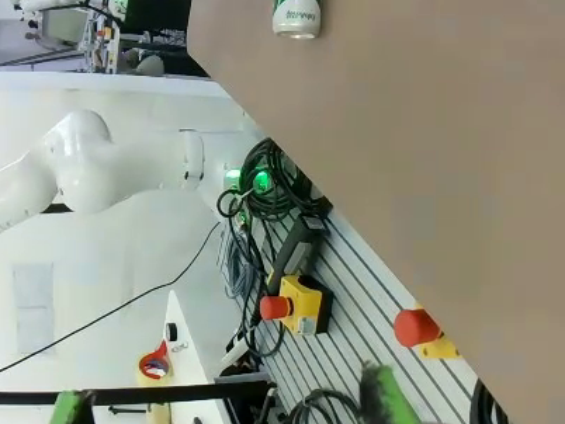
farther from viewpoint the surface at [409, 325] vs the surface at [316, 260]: The surface at [316, 260].
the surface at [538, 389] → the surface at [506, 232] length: 4.9in.
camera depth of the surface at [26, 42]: 126.5in.
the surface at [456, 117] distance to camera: 17.6in.
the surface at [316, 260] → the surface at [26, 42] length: 129.6in.
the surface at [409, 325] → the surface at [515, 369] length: 5.4in.
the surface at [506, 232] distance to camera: 15.1in.
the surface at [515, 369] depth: 14.2in.
